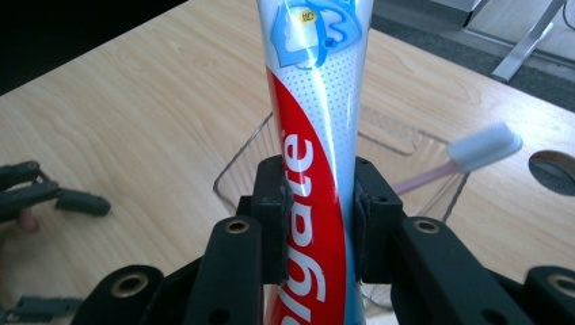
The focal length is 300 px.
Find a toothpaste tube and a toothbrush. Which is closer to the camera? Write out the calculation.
Toothpaste tube: at (315, 136), depth: about 7.8 cm
Toothbrush: at (475, 153), depth: about 13.6 cm
Compare the depths: 7.8 < 13.6
Closer: toothpaste tube
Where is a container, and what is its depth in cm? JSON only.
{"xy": [244, 159], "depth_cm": 29.5}
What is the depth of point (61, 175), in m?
0.31
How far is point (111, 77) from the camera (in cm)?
39.2
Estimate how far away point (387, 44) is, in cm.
38.9
